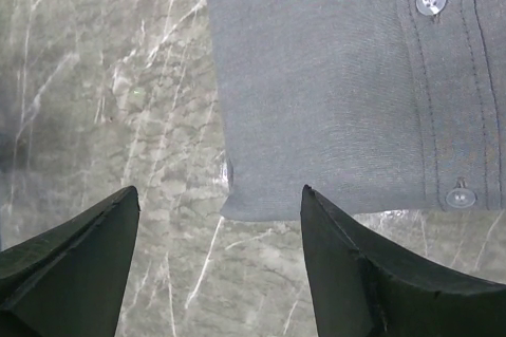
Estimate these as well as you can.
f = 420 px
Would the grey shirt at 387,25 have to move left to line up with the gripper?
Yes.
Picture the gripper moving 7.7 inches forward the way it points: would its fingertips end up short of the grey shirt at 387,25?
No.
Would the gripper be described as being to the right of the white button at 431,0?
No.
